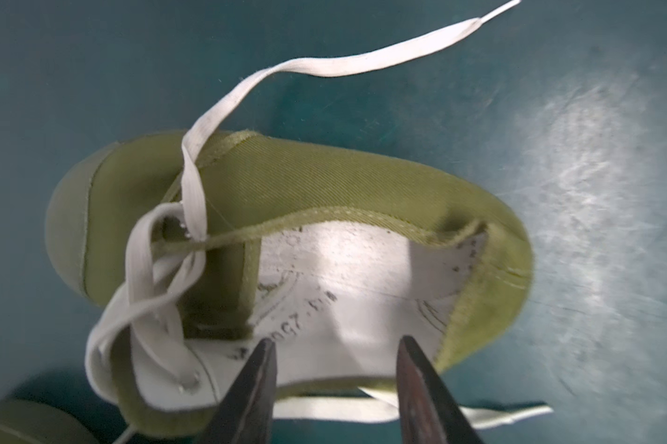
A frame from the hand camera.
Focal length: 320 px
Going by the picture, should the shoe at (7,434) be shifted left or right to make it more off-centre?
Left
If you slide a card upward over the picture from the bottom, which of the shoe at (7,434) or the insole at (354,288) disappears later?
The insole
Which way would a fan aimed from the shoe at (7,434) at the insole at (354,288) push the air, right or left as seen by the camera?
Right
If fog creeps into the image from the bottom edge, which of the shoe at (7,434) or the insole at (354,288) is swallowed first?
The shoe
